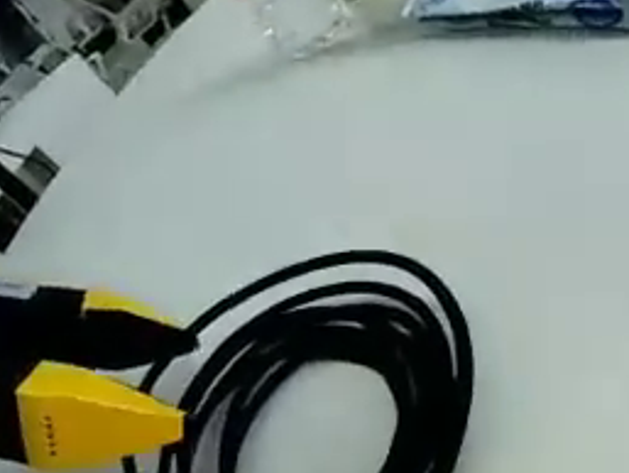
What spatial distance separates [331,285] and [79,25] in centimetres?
587.2

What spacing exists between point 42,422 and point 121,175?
1.179ft

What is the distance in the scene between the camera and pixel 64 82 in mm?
1906

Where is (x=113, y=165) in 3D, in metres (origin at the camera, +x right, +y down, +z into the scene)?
(-0.198, -0.072, 0.484)

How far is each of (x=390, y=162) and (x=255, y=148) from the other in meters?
0.114

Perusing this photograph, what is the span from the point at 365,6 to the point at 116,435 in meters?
0.287

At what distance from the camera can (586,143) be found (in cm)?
17.8

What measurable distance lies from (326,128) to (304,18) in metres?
0.113

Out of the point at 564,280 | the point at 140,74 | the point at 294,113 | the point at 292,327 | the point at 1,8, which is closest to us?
the point at 564,280

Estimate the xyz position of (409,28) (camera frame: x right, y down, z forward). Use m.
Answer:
(0.060, -0.136, 0.315)

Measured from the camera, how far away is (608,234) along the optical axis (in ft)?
0.491

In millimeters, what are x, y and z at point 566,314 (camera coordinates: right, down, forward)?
(76, 23, 142)

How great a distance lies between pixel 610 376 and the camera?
122 millimetres

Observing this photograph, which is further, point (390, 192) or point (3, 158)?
point (3, 158)

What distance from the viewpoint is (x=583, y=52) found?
0.211 metres

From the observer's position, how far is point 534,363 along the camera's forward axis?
139 mm

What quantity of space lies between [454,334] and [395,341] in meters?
0.022

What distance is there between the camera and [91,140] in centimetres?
61.6

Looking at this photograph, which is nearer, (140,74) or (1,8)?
(140,74)

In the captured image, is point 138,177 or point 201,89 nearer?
point 138,177

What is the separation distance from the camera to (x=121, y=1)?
4.744 meters

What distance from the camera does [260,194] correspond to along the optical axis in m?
0.282

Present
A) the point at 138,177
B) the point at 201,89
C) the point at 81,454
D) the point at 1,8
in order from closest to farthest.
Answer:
the point at 81,454 → the point at 138,177 → the point at 201,89 → the point at 1,8
